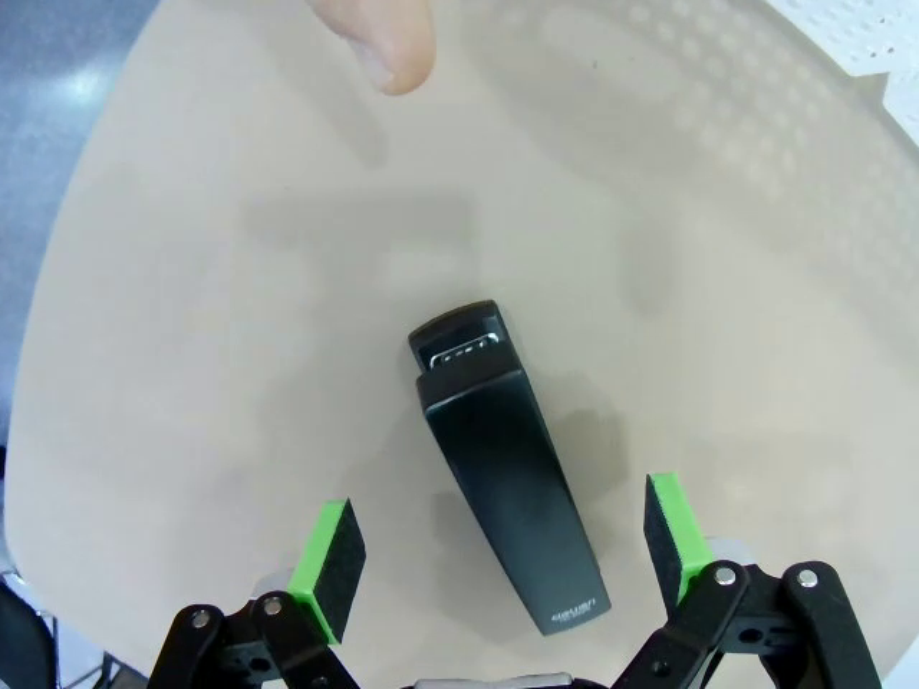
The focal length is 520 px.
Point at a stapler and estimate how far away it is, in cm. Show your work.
Position in the image: (506, 475)
Opposite edges: (461, 489), (554, 452)
Size in the image = sqrt((554 - 461)^2 + (489 - 452)^2) = 100 px
Actual size ≈ 2.6 cm
Distance = focal length * actual size / size in the image = 520 * 2.6 / 100 = 13.5 cm
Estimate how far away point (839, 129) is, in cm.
17.3
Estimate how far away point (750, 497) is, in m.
0.20
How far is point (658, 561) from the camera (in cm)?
11.7
